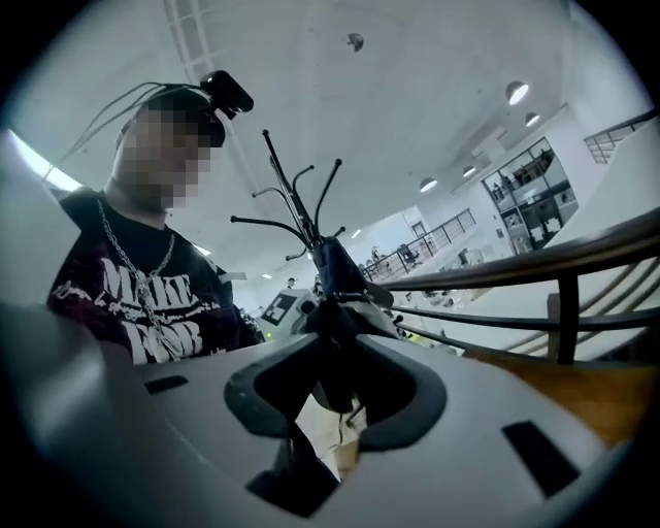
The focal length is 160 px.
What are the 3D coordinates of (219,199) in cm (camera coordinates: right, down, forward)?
(-224.5, -115.1, 251.1)

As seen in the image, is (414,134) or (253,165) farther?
(414,134)

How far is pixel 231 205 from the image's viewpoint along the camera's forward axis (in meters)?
2.792

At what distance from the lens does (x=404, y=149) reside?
10.672 ft

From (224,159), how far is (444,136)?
5.265 m

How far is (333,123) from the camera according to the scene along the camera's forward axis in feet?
7.231

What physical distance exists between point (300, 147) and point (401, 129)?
2278mm

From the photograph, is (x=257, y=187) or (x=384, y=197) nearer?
(x=257, y=187)

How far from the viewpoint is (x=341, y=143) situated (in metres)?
2.658

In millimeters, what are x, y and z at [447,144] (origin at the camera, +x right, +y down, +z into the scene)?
(3354, -3400, 3408)

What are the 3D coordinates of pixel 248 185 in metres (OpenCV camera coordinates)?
(-1.645, -1.398, 2.571)

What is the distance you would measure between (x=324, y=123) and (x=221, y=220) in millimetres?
2893

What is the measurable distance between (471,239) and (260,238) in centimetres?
808.8

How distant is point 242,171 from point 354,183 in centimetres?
265.7

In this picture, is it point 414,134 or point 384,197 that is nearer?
point 414,134

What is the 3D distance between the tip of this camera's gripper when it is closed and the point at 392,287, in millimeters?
946

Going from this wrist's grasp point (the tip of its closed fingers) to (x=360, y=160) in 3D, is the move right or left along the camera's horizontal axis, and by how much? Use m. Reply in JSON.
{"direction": "right", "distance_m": 0.601}

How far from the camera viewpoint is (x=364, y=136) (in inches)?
104.70

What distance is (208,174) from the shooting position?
197.9 centimetres

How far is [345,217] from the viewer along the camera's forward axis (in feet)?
16.509

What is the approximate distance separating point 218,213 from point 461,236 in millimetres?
8242

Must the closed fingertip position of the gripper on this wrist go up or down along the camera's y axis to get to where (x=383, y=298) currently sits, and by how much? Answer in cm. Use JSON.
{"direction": "down", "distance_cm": 7.4}

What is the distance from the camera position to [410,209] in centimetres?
602.5

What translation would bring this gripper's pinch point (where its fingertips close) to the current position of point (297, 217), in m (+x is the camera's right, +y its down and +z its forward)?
(-0.110, -0.184, 0.367)

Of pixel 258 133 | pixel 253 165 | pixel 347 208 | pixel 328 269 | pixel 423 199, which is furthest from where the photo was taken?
pixel 423 199

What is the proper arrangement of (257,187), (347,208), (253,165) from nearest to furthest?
(253,165) → (257,187) → (347,208)

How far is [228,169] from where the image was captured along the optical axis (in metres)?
2.102
